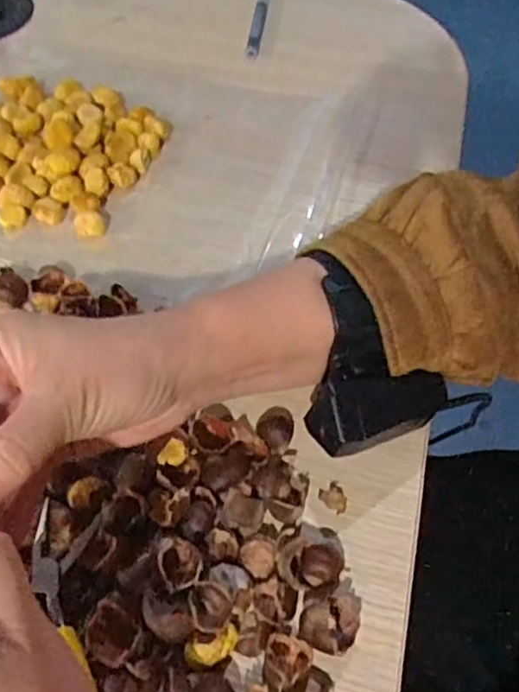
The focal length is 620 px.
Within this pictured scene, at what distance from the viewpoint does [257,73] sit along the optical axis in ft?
1.732

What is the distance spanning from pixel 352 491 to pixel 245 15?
459 millimetres

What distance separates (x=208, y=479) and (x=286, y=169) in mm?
254

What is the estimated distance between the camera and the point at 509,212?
0.322 m

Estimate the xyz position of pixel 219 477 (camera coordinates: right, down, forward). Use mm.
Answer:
(-20, 66, 312)

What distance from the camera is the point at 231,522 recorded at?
0.996 feet

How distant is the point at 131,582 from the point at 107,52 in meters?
0.464

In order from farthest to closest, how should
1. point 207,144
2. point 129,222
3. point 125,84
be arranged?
1. point 125,84
2. point 207,144
3. point 129,222

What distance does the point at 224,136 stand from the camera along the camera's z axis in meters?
0.478

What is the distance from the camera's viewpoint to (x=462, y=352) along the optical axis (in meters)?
0.317

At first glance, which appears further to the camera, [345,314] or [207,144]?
[207,144]

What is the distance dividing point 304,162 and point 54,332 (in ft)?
0.880

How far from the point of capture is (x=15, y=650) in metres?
0.186

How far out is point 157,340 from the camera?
266mm

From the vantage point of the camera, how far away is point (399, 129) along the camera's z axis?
0.493m

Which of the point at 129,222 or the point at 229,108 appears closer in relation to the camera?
the point at 129,222

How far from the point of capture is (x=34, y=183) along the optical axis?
43.5 centimetres

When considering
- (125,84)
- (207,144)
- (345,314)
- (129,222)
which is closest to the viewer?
(345,314)

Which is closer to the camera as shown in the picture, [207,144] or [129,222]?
[129,222]

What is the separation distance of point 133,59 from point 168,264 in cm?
23.7

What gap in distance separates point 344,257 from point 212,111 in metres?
0.249

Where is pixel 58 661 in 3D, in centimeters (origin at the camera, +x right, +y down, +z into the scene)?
(-6.5, 10.2, 19.8)

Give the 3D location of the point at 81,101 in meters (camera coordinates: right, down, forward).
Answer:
(-0.142, -0.194, 0.488)
